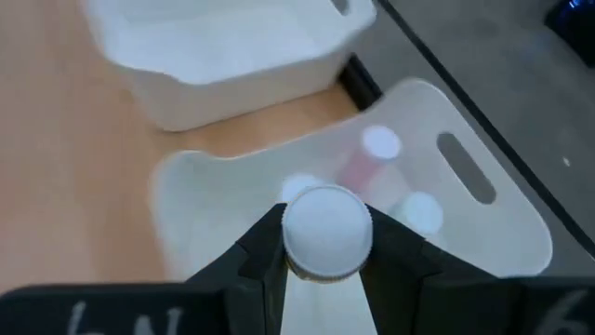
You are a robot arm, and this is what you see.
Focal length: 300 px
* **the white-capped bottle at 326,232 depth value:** 81 mm
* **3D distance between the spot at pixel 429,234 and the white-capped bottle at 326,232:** 121 mm
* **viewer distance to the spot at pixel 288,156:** 218 mm
